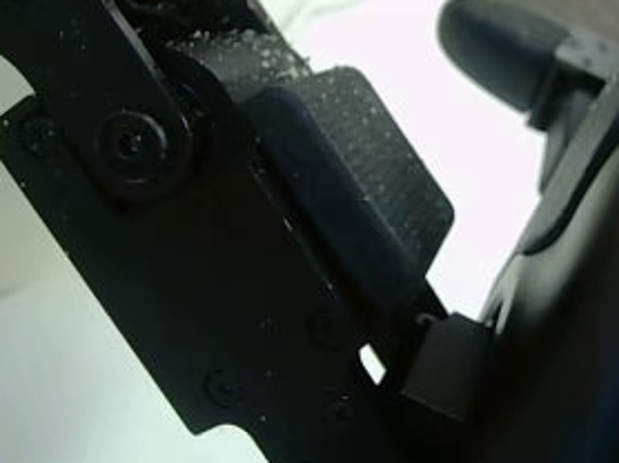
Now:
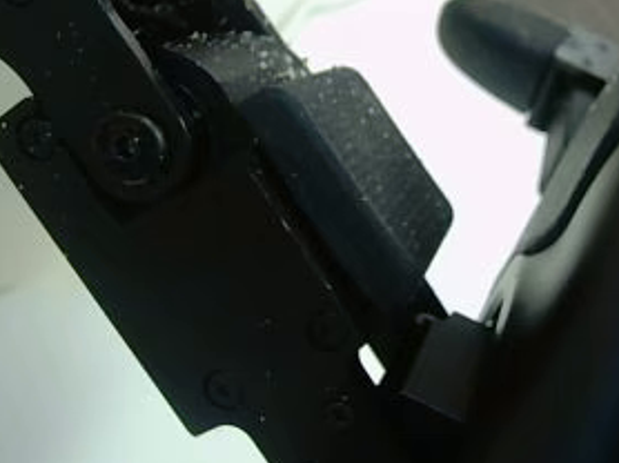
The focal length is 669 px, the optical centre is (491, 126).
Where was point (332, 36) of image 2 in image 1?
[334, 37]
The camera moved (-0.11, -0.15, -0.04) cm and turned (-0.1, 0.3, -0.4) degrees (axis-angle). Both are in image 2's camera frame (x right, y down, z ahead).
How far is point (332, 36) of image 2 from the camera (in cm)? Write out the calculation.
Match in image 1: (334, 37)
Lens distortion: small
With the camera's turn undone = (334, 37) rotated by (0.1, -0.3, 0.4) degrees = (331, 35)
Shift in x = 331 - 332 = -1 px, too small to triangulate
Estimated depth: about 45.2 cm
